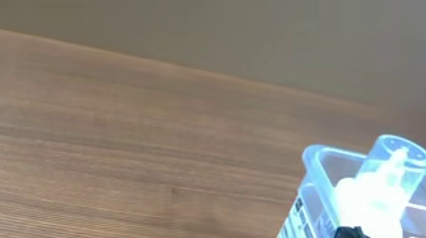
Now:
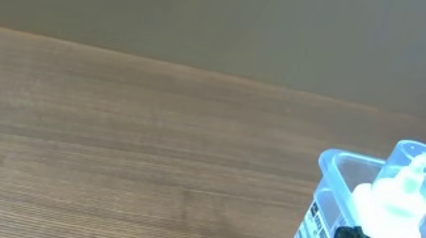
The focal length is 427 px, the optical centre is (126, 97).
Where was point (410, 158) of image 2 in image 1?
[390, 153]
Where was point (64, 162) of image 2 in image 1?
[51, 162]
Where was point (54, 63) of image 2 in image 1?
[40, 62]
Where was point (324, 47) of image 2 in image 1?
[308, 44]
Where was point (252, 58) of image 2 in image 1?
[238, 55]
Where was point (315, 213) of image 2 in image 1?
[299, 208]
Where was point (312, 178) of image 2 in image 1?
[296, 173]
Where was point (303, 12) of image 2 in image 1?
[287, 9]
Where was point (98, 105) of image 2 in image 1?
[85, 103]
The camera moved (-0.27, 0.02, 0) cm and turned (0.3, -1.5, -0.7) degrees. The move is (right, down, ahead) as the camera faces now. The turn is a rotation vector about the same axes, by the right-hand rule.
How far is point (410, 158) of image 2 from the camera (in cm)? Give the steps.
Match in image 1: (390, 153)
Lens distortion: small
With the camera's turn undone = (390, 153) rotated by (-0.3, 1.5, 0.7) degrees = (405, 160)
Disparity in x = 405 − 410 = -5 px, too small to triangulate
Depth by eye ≈ 24.1 cm
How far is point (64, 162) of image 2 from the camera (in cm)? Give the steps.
Match in image 1: (51, 162)
Lens distortion: small
With the camera's turn undone = (51, 162) rotated by (-0.3, 1.5, 0.7) degrees = (62, 163)
Disparity in x = 62 − 64 = -2 px, too small to triangulate
Depth by eye ≈ 38.9 cm
